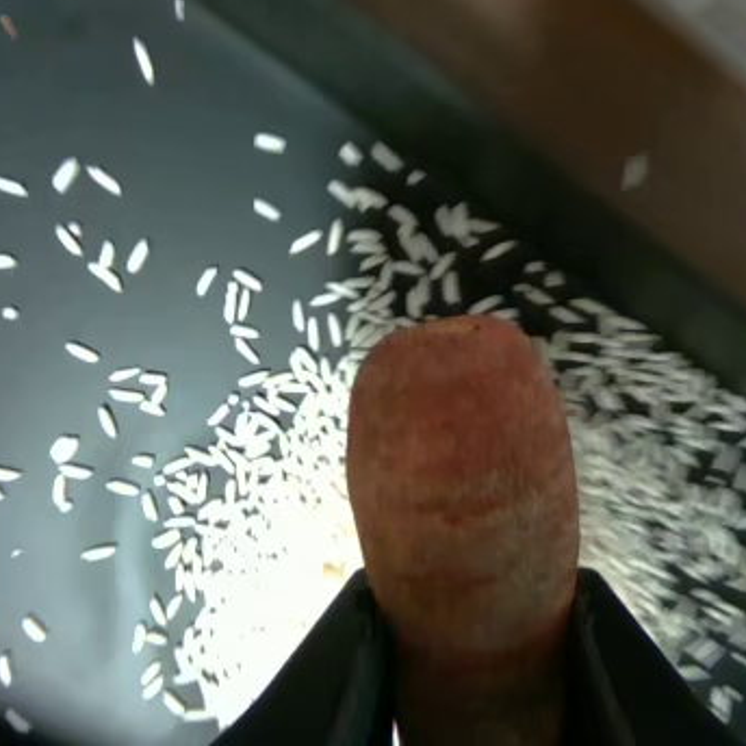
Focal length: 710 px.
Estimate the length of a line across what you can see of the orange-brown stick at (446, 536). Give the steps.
Physical size ≈ 2.5 cm
Edge pixels: (364, 546), (575, 522)
Size in the image = √((575 − 364)² + (546 − 522)²) = 212 px
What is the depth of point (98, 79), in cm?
13.7
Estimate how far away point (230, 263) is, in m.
0.147
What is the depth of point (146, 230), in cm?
14.3
